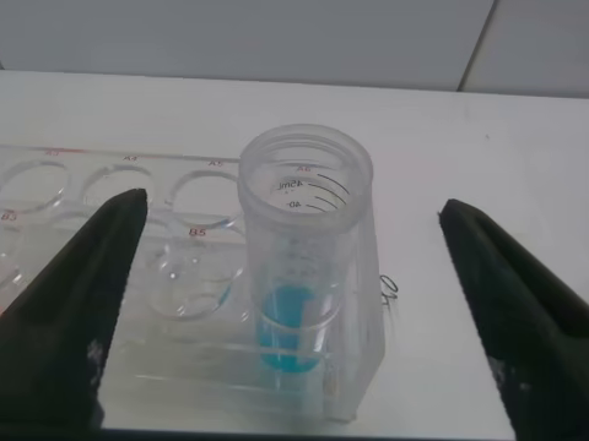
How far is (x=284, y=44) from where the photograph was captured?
31.2cm

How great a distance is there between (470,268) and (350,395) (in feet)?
0.325

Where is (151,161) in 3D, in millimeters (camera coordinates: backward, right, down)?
(-259, -96, -40)

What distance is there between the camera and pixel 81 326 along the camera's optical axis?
0.074m

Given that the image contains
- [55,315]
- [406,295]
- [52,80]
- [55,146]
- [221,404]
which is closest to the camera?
[55,315]

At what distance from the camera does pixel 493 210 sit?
0.254 meters

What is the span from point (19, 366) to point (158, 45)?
0.311 metres

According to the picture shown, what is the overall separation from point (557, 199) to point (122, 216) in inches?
10.47

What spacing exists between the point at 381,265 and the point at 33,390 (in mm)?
187

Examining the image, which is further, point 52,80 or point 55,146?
point 52,80

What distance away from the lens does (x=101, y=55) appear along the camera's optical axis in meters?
0.323

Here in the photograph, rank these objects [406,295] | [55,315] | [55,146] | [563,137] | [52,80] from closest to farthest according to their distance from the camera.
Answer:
[55,315] → [406,295] → [55,146] → [563,137] → [52,80]

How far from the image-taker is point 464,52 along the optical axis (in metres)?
0.313

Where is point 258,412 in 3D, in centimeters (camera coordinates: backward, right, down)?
(-17.0, -1.6, 8.3)

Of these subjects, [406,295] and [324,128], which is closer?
[406,295]

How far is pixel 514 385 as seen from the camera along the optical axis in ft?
0.285

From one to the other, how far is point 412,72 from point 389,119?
5.0 centimetres

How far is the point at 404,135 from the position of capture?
29.9cm

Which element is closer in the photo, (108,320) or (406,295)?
(108,320)

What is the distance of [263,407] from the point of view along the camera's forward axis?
6.76 inches

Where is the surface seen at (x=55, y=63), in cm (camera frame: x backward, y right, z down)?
(-32.9, -20.8, -13.8)

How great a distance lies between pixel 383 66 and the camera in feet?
1.064

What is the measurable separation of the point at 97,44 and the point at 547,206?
0.352m
